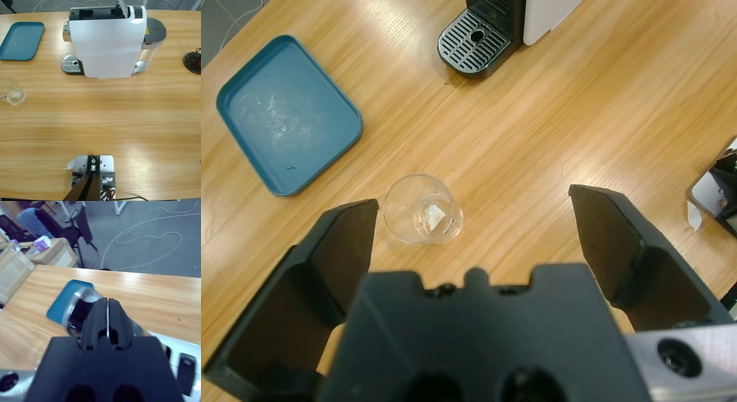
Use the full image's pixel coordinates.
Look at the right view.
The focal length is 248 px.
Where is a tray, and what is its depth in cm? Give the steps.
Position in the image: (284, 113)
Endpoints: (244, 153), (329, 77)
Size in the image = √((329 − 244)² + (153 − 77)²) = 114 px
True size ≈ 17.1 cm
Depth = focal length × true size / size in the image = 248 × 17.1 / 114 = 37.2 cm
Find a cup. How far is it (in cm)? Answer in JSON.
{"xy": [423, 209], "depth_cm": 33.1}
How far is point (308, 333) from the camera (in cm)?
7.5
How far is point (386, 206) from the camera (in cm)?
33.8
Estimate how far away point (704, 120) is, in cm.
30.3
